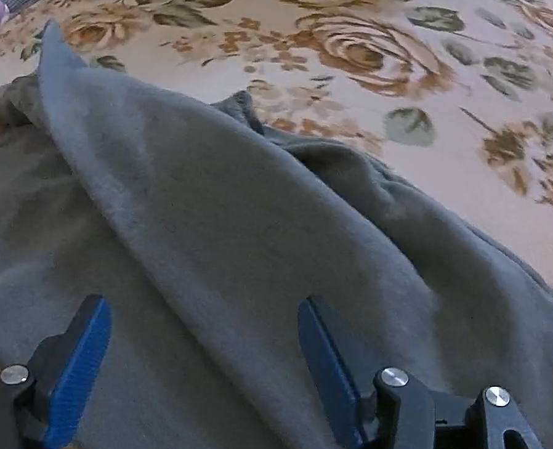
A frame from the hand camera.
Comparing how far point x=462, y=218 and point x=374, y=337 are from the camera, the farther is point x=462, y=218.
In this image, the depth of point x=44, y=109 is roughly 9.7 inches.
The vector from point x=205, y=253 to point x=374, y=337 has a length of 3.6 inches.
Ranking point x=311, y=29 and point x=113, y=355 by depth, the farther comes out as point x=311, y=29.
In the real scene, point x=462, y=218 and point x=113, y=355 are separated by 9.2 inches, point to point.
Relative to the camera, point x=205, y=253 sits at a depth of 7.2 inches.
